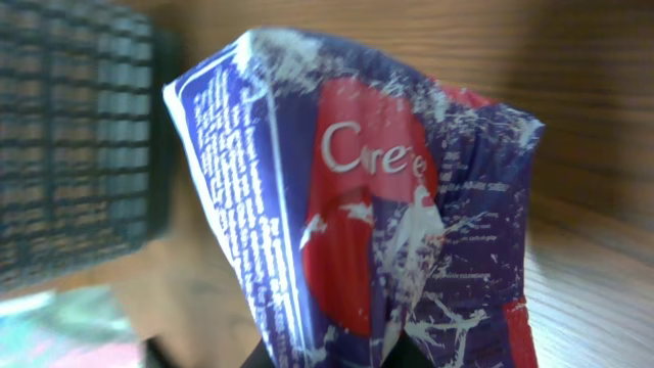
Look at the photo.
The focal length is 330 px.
### Can you tell if the spot at (572, 334) is more than 0.33 meters away from the camera? Reply YES or NO.
NO

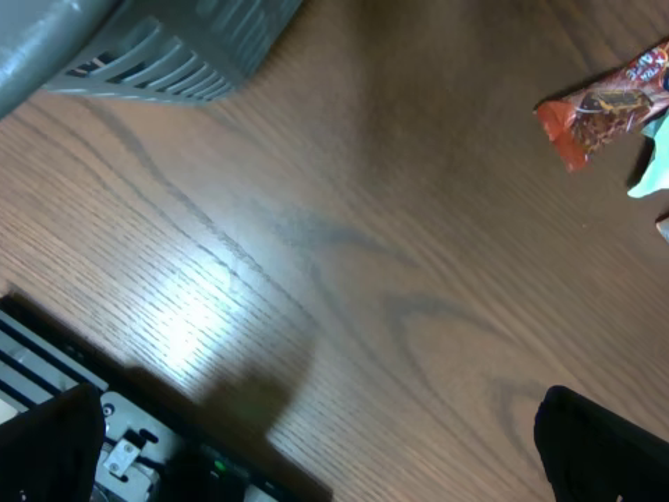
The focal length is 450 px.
### Can you tell if the spot at (66, 276) is more than 0.2 meters away from the camera? Reply YES or NO.
YES

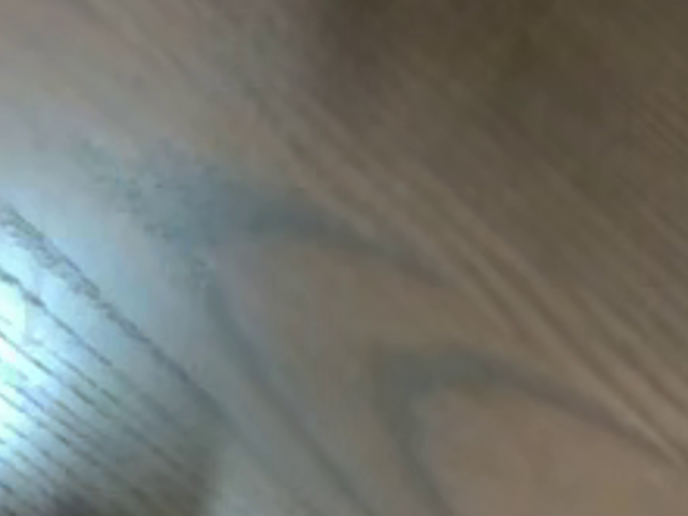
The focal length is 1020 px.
### Can you tell if the spot at (107, 470) is more than 0.16 meters away from the camera? Reply YES or NO.
YES

